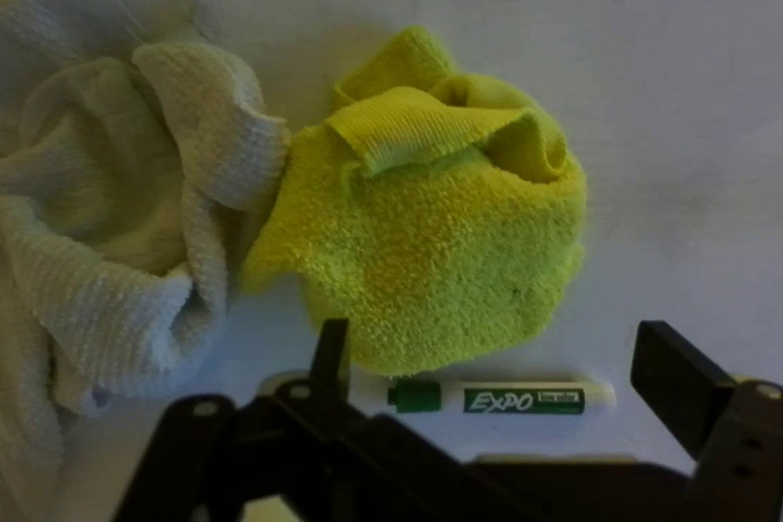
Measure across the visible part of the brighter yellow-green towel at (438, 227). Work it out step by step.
True span ≈ 13.8 cm
Edge pixels: (295, 137), (559, 304)
Span in the image = sqrt((559 - 295)^2 + (304 - 137)^2) = 312 px
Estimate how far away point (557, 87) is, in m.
0.269
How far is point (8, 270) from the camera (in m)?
0.256
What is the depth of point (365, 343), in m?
0.226
